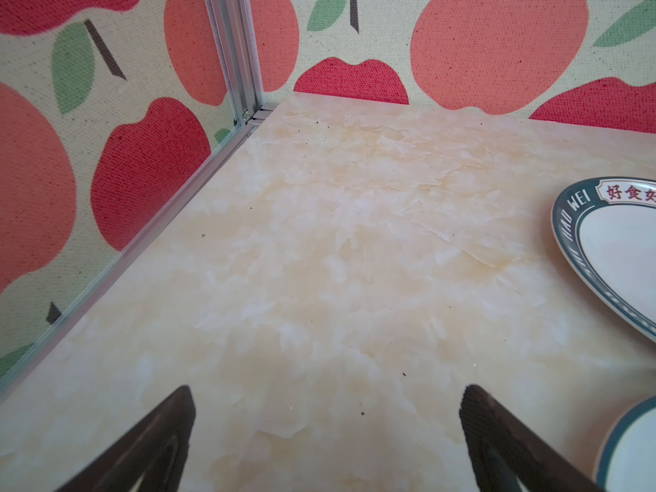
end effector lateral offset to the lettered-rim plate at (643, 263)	Right 23.6 cm
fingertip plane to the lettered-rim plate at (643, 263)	11.1 cm
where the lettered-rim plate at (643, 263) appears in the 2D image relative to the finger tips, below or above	Above
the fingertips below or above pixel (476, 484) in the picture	Above
